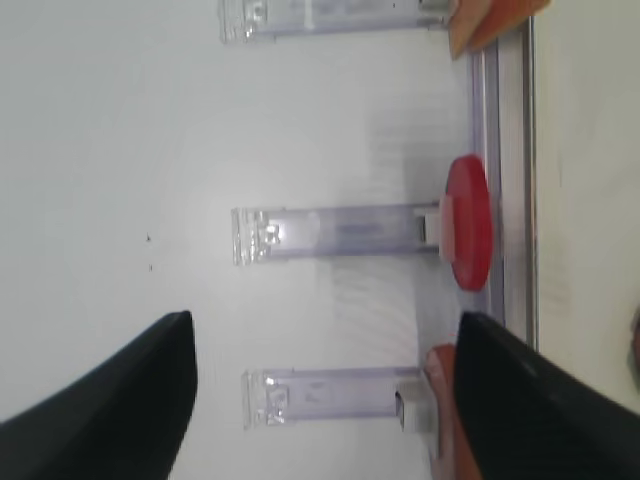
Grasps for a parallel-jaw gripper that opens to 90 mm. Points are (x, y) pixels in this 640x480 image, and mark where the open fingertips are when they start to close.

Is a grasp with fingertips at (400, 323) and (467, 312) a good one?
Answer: No

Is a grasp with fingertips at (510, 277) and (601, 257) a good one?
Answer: No

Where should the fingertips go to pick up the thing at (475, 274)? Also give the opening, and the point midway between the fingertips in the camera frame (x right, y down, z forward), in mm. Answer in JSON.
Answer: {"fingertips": [[416, 217], [518, 208]], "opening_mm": 59, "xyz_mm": [86, -3, 289]}

